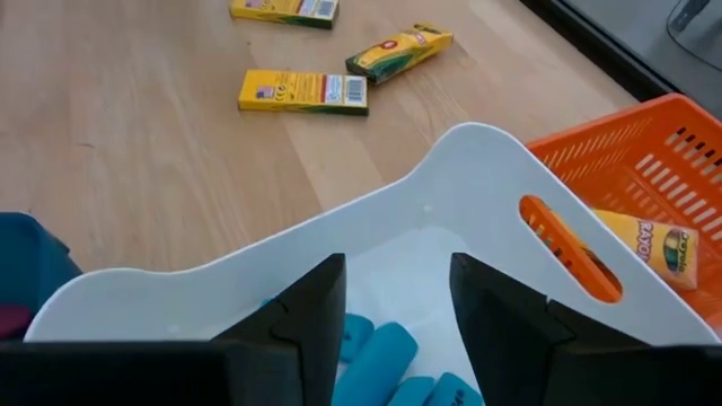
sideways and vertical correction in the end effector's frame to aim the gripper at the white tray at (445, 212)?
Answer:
Right: 0.039 metres and down: 0.026 metres
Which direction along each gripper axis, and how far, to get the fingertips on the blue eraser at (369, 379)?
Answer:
Left: 0.008 metres, down: 0.075 metres and forward: 0.029 metres
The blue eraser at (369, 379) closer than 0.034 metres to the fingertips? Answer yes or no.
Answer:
No
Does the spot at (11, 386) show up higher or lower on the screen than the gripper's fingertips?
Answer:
Lower
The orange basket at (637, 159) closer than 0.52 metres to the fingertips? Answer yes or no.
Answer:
Yes
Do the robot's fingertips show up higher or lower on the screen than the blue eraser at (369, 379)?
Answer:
Higher
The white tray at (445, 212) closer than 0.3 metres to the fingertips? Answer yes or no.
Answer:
Yes
